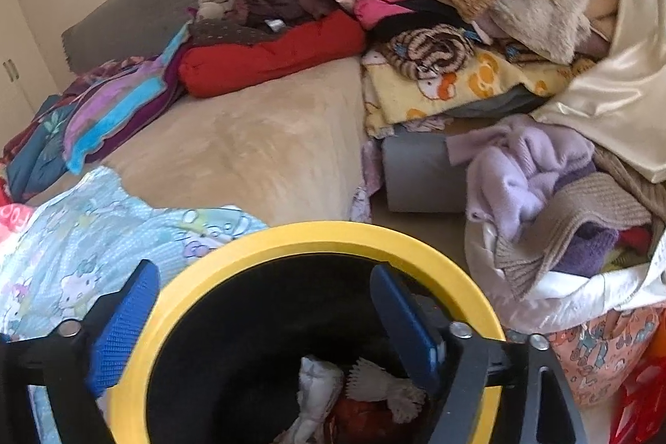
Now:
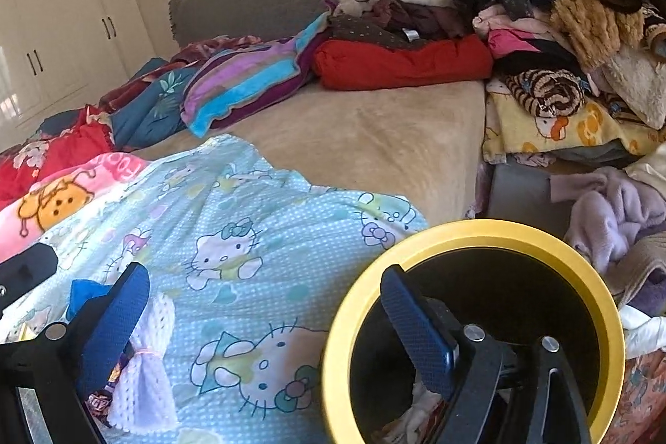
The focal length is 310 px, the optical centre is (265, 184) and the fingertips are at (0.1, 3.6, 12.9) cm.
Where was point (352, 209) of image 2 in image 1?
[176, 231]
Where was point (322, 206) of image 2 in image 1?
[148, 232]
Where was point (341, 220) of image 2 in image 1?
[164, 244]
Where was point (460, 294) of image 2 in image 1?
[290, 307]
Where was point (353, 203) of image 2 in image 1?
[176, 224]
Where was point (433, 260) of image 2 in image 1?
[234, 277]
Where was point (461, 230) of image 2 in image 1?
[267, 240]
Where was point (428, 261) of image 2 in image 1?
[228, 279]
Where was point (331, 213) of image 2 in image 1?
[156, 238]
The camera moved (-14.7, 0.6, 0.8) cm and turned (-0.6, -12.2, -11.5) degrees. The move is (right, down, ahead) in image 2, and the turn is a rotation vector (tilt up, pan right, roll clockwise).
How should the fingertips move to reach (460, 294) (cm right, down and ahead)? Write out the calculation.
Match in image 1: (290, 307)
Lens distortion: too large to triangulate
Estimated depth: about 26.1 cm
Right of the camera: about 20.4 cm
Down from the camera: about 11.5 cm
From the fingertips = (right, down, depth) - fingertips = (20.4, 11.5, 26.1) - (0.1, 3.6, 12.9) = (20.3, 7.9, 13.2) cm
Between the fingers? no
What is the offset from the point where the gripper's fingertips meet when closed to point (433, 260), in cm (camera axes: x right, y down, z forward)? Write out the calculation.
Match in image 1: (234, 277)
Lens distortion: too large to triangulate
Estimated depth: about 25.7 cm
Right of the camera: about 16.0 cm
Down from the camera: about 7.2 cm
From the fingertips = (right, down, depth) - fingertips = (16.0, 7.2, 25.7) - (0.1, 3.6, 12.9) = (15.9, 3.6, 12.8) cm
Between the fingers? no
